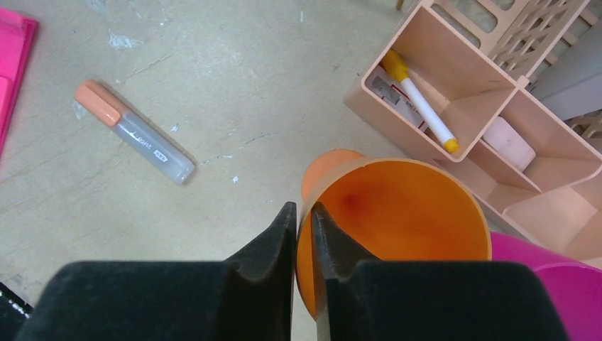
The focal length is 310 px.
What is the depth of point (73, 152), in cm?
27.9
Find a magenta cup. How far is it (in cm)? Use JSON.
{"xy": [571, 280], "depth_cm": 14.3}
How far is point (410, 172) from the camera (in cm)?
13.4
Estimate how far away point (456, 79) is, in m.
0.238
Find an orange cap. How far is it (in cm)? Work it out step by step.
Position in the image: (96, 99)
Endpoints: (80, 85), (120, 119)
Span in pixels = sqrt((120 - 80)^2 + (119 - 85)^2) = 52 px
Real span ≈ 4.3 cm
Depth = focal length * real span / span in pixels = 310 * 4.3 / 52 = 25.6 cm
